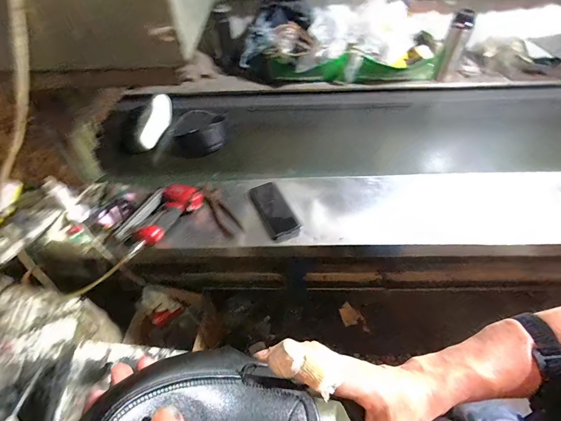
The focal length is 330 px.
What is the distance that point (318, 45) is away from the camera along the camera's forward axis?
1137mm

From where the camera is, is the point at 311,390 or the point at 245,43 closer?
the point at 311,390

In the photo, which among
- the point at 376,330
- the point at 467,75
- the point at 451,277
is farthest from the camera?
the point at 376,330

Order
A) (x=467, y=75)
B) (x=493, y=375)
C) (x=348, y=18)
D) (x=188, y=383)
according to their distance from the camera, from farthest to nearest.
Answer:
(x=467, y=75)
(x=348, y=18)
(x=493, y=375)
(x=188, y=383)

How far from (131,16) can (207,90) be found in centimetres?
63.4

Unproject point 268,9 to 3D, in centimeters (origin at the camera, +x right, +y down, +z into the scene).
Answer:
(-4.2, -70.8, 115.3)

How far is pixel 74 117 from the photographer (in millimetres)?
875

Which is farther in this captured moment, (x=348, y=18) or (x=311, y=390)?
(x=348, y=18)

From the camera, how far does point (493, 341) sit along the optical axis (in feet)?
1.208

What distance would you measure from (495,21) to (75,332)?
66.97 inches

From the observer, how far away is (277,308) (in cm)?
157.2

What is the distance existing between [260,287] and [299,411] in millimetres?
1310

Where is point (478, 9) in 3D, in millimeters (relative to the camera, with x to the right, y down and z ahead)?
(679, -692, 1140)

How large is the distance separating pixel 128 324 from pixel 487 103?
158.3cm

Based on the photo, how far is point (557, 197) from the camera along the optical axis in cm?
92.1

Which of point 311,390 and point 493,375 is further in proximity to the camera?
point 493,375

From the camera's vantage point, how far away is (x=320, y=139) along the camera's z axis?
4.045 feet

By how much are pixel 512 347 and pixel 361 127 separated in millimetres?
1014

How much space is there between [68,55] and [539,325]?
2.912 feet

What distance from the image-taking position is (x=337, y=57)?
116.3 cm

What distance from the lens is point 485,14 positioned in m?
1.170

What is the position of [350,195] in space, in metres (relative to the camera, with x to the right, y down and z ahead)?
(0.193, -0.043, 0.909)

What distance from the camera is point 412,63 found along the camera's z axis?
1.175m
